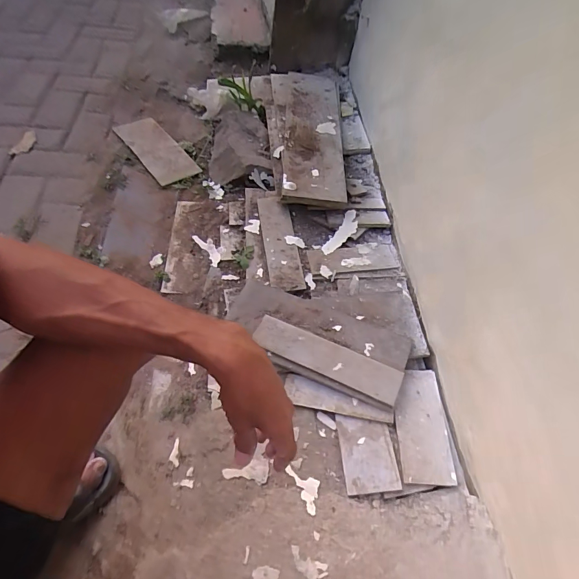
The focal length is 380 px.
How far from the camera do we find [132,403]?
2.283 feet

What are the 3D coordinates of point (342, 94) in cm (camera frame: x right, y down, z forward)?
(17.6, -65.1, 128.1)

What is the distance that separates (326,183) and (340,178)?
5.4cm

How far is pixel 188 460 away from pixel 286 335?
0.275m

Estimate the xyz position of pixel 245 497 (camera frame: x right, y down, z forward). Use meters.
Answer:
(-0.069, 0.329, 0.609)

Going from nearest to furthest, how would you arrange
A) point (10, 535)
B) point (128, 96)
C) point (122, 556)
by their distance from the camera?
point (10, 535)
point (122, 556)
point (128, 96)

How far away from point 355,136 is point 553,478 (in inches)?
38.58

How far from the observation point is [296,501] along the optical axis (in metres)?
0.602

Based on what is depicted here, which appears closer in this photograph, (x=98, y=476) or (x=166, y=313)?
(x=166, y=313)

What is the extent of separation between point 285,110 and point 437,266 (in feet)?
2.395

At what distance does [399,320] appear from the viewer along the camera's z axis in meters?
0.777

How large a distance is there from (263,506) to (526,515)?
1.220 ft

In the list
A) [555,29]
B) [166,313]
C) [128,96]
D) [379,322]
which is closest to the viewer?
[166,313]

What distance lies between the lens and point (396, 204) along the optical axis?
0.937 meters

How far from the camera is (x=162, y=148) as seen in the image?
3.894 feet

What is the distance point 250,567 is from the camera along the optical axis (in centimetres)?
53.7

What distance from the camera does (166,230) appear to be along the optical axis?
38.67 inches

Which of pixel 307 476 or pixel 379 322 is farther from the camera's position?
pixel 379 322

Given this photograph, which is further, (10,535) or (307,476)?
(307,476)

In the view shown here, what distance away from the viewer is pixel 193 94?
1.319m

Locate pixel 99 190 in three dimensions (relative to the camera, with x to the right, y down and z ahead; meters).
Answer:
(-0.524, -0.272, 1.060)

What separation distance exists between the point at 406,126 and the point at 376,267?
0.331 m

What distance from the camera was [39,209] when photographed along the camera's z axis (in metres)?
0.982
